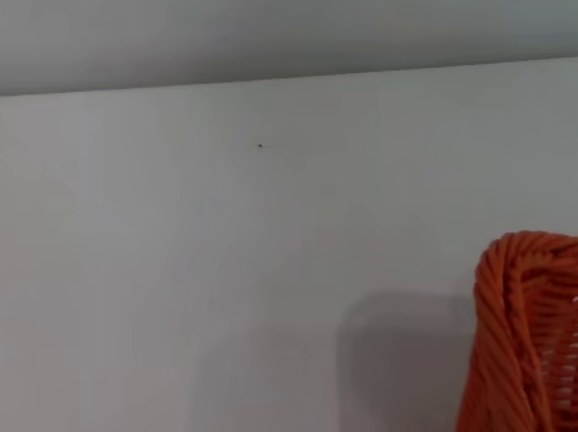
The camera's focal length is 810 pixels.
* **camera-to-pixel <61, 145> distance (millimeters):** 416
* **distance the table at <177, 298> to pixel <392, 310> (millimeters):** 95
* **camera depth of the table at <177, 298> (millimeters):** 360
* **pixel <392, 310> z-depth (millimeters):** 361
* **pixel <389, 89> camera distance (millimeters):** 463
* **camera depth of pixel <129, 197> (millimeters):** 396
